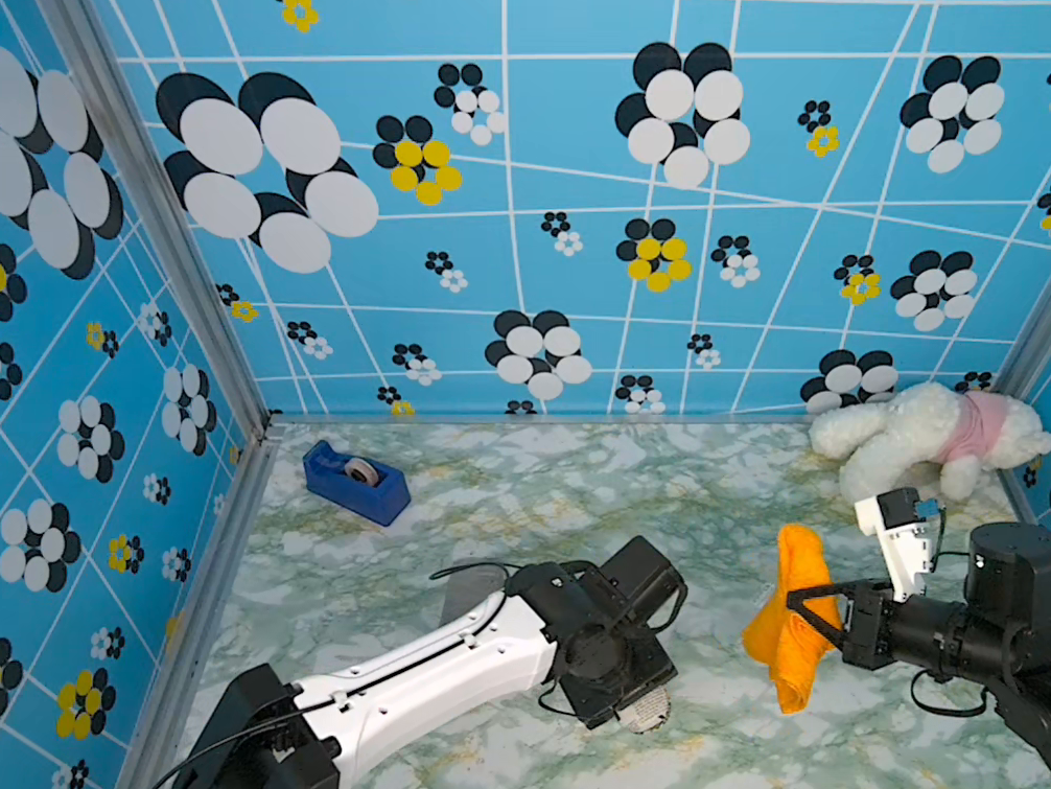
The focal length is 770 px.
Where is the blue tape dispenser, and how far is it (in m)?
(378, 493), 1.072 m
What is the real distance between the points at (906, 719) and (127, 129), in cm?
113.9
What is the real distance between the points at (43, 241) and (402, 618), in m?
0.572
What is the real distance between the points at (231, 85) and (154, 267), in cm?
25.6
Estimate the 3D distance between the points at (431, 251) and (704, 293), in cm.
38.6
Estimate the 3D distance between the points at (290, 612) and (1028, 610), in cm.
85.2
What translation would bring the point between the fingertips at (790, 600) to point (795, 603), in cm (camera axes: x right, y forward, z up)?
0.2, -1.2, -0.1
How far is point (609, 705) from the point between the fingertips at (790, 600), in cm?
19.4
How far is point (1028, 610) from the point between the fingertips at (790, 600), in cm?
21.3
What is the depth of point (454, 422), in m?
1.218
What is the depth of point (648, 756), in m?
0.891
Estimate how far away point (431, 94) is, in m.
0.889
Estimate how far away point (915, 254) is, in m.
1.045
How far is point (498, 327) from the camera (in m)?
1.142
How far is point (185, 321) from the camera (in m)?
1.066
